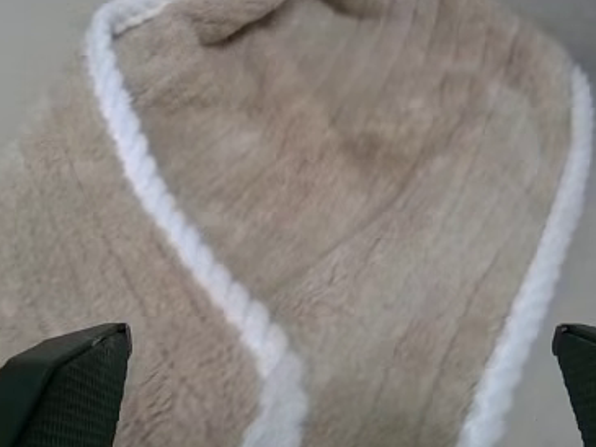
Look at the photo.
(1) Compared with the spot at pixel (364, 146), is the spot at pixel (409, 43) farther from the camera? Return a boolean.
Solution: true
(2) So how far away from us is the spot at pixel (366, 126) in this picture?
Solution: about 0.235 m
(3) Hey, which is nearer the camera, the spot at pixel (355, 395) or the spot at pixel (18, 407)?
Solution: the spot at pixel (18, 407)
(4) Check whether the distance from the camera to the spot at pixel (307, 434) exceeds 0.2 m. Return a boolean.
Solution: false
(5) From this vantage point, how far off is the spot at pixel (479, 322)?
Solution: about 0.173 m
